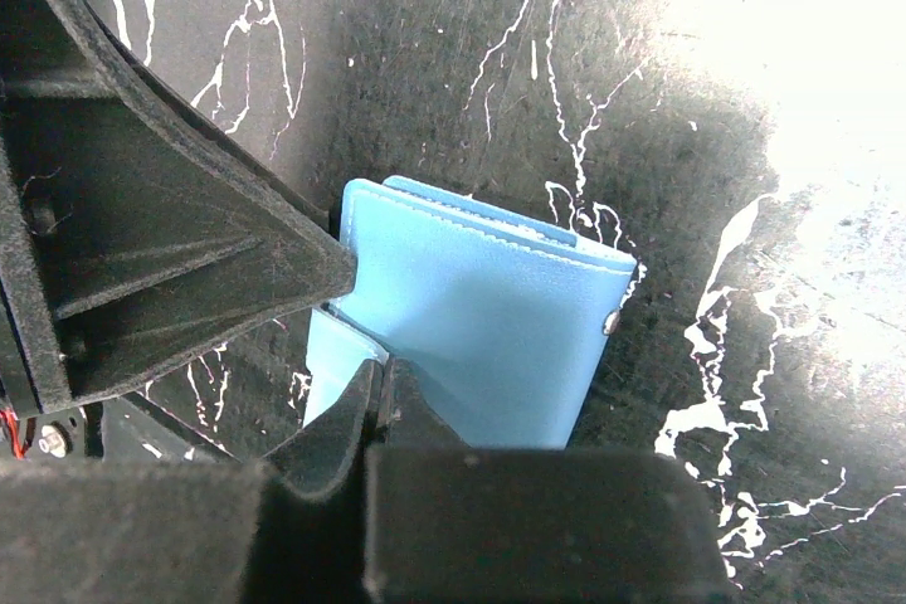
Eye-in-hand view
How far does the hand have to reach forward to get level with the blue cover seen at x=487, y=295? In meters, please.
0.008 m.
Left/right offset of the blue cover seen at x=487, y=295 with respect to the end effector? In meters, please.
0.027 m right.
